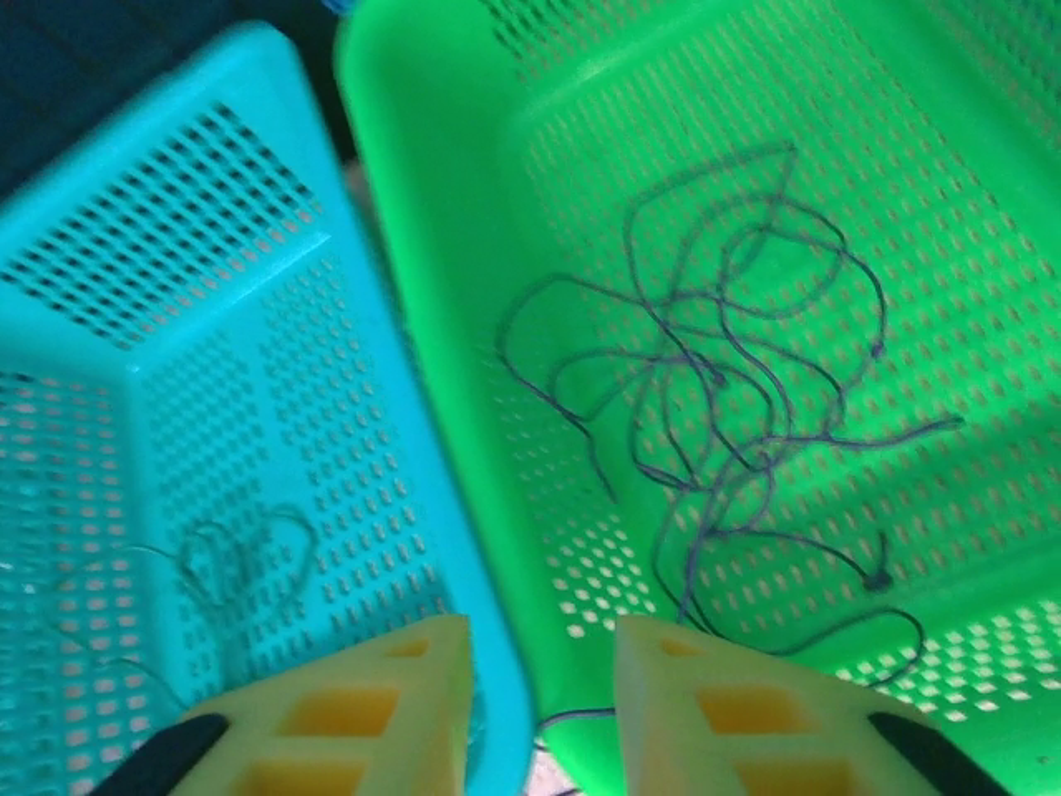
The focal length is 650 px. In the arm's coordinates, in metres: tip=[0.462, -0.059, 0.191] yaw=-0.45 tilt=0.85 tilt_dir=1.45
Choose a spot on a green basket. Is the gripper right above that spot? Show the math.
Green basket: pixel (450, 332)
Where the gripper would land: (701, 635)
Error right in the picture: about -0.063 m
Error up in the picture: about 0.098 m
Picture right, in the arm's axes = (cos(yaw), sin(yaw)) = (cos(-0.45), sin(-0.45)) = (0.900, -0.435)
Picture up, in the arm's axes = (-sin(yaw), cos(yaw)) = (0.435, 0.900)
Move = error right * picture right + error up * picture up = -0.063 * (0.900, -0.435) + 0.098 * (0.435, 0.900) = (-0.014, 0.116) m
Goal = tip + move = (0.462, -0.059) + (-0.014, 0.116) = (0.448, 0.057) m
Distance to move = sqrt((-0.014)^2 + 0.116^2) = 0.117 m
Lined up (within 0.02 m)? 0.117 >= 0.02, so no
